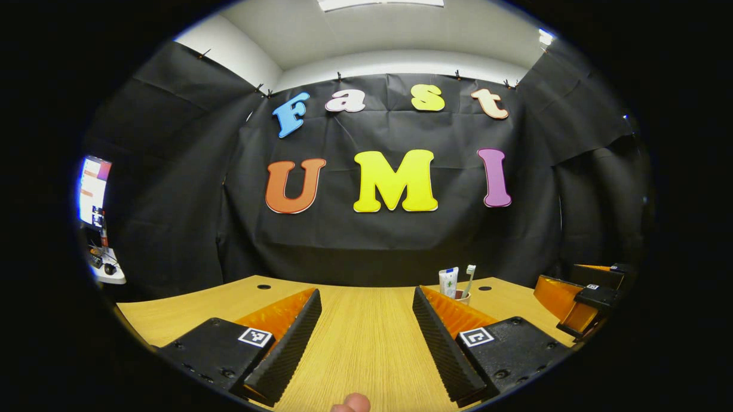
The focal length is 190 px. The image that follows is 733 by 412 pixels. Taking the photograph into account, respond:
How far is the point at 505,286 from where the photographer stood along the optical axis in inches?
14.62

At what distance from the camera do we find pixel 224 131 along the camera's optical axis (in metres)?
0.56

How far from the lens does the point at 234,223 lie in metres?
0.54

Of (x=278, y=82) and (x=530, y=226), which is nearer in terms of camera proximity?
(x=530, y=226)

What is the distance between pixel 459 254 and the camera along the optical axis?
490 mm

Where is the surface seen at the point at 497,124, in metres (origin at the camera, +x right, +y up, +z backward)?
(0.482, 0.350, -0.523)

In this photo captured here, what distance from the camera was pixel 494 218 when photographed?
1.624 ft

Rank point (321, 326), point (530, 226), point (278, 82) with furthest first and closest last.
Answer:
point (278, 82) > point (530, 226) > point (321, 326)

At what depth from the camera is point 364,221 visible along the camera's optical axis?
0.51 metres

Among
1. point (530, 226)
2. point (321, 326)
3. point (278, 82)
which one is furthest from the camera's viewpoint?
point (278, 82)

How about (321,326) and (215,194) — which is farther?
(215,194)

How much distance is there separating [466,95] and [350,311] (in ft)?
2.97

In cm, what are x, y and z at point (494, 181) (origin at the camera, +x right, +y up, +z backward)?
(40.1, 9.3, -49.8)

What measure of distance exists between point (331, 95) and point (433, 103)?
0.38 metres

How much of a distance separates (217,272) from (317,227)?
446mm

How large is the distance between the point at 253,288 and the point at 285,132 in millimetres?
584

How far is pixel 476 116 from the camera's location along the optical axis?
546mm

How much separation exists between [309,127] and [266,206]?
0.33 m

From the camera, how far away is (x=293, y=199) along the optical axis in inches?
21.36

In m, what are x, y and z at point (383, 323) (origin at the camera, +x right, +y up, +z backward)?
(0.029, -0.234, -0.277)

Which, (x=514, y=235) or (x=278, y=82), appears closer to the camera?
(x=514, y=235)

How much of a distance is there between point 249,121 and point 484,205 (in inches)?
37.19

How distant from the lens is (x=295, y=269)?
49.4 cm
